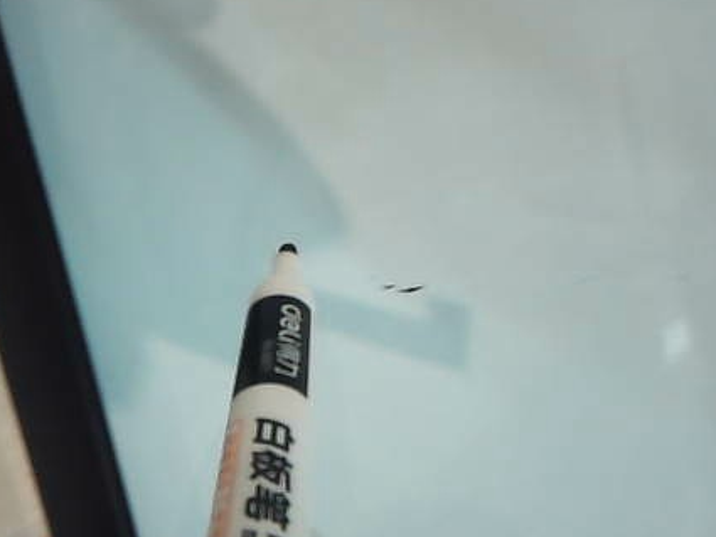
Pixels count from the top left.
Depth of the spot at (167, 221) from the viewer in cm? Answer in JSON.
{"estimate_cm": 28.7}
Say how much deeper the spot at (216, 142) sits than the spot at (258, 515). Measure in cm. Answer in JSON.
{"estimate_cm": 19.5}
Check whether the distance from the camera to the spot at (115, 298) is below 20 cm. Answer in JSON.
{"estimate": false}
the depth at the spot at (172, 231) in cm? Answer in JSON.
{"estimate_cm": 28.8}
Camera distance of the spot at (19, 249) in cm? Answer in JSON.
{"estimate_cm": 32.5}
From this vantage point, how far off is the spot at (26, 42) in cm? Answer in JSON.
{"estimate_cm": 31.1}
